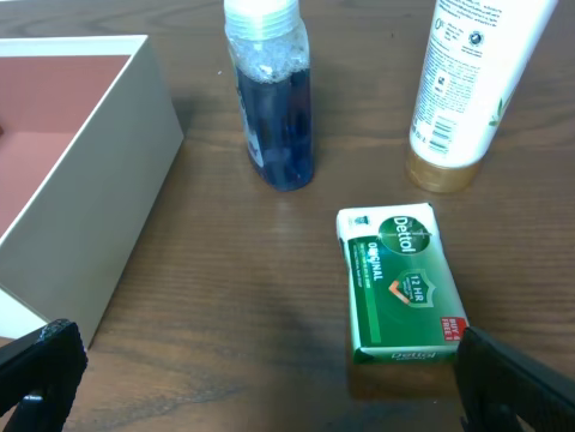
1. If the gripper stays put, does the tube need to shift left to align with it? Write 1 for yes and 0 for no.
1
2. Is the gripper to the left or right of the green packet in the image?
left
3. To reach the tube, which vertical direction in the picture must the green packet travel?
up
